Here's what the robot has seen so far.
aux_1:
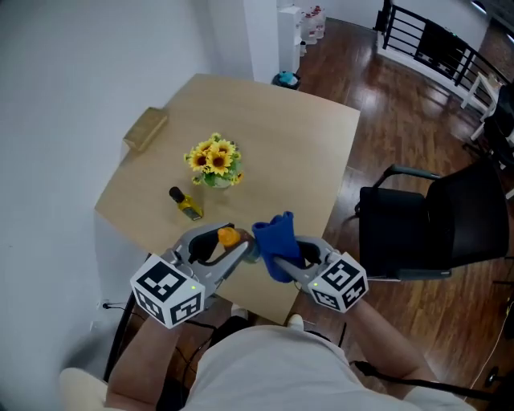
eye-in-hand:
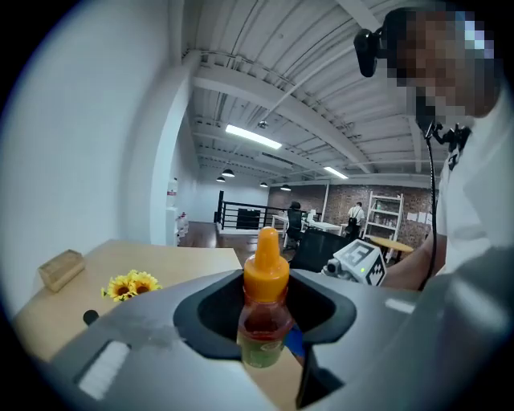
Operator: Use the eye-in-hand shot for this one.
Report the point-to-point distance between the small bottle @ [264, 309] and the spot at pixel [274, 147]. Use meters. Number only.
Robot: 2.74
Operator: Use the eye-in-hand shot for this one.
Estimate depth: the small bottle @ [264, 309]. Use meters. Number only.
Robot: 0.08
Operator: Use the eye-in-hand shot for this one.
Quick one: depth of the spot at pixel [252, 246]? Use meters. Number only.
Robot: 2.82
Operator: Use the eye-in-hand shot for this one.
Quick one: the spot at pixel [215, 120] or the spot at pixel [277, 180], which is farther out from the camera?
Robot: spot at pixel [277, 180]
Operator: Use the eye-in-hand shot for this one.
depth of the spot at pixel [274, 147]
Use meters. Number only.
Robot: 2.44
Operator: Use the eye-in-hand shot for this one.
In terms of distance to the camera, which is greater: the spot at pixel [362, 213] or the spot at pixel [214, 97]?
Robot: spot at pixel [362, 213]
